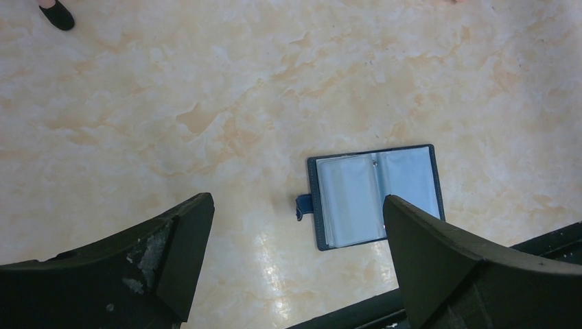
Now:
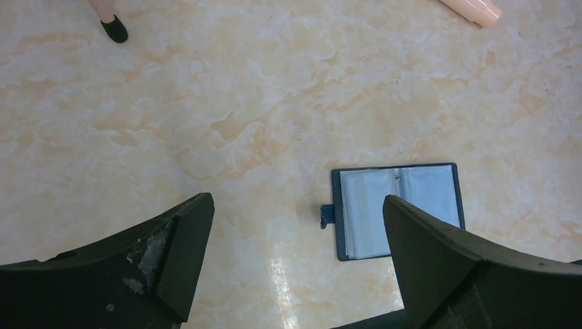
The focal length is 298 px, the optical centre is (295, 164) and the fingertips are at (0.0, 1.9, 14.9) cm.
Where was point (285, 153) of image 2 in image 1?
[258, 144]
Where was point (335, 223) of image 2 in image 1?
[313, 212]
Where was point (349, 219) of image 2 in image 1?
[327, 208]
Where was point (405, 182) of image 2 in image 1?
[383, 167]
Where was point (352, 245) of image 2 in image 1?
[332, 234]
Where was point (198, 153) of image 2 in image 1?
[164, 149]
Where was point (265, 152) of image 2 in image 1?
[237, 144]
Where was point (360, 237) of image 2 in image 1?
[339, 225]
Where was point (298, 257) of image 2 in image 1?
[277, 249]
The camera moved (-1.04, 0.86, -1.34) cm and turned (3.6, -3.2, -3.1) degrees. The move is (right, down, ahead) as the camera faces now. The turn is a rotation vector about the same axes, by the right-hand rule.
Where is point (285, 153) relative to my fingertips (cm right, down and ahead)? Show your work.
Same point in image 1: (258, 144)
Lens distortion: small
Without the rotation = (258, 144) rotated by (-3.6, 3.2, 3.1) degrees = (275, 161)
Disparity in x = 275 - 285 = -10 px
Pixels from centre = 275 - 295 = -20 px
Depth = (focal length * move right - pixels from centre * move ahead) / disparity = (298 * (-1.04) - (-20) * (-1.34)) / (-10) = (-309.92 - 26.8) / (-10) = -336.72 / (-10) = 33.7 cm
Right of the camera = (x - centre x) * depth / focal length = (285 - 295) * 33.7 / 298 = -1.1 cm
Down from the camera = (y - centre y) * depth / focal length = (153 - 164) * 33.7 / 298 = -1.2 cm
From the fingertips = (right, down, depth) - fingertips = (-1.1, -1.2, 33.7) - (0.0, 1.9, 14.9) = (-1.1, -3.1, 18.8) cm
Would closing now pinch that exact spot? no
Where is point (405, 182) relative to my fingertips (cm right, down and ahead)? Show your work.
Same point in image 1: (383, 167)
Lens distortion: small
Without the rotation = (383, 167) rotated by (-3.6, 3.2, 3.1) degrees = (401, 191)
Disparity in y = 191 - 182 = 9 px, too small to triangulate
Estimated depth ≈ 34.5 cm
Right of the camera = (x - centre x) * depth / focal length = (405 - 295) * 34.5 / 298 = 12.7 cm
Down from the camera = (y - centre y) * depth / focal length = (182 - 164) * 34.5 / 298 = 2.1 cm
From the fingertips = (right, down, depth) - fingertips = (12.7, 2.1, 34.5) - (0.0, 1.9, 14.9) = (12.7, 0.2, 19.6) cm
Would closing now pinch that exact spot? no
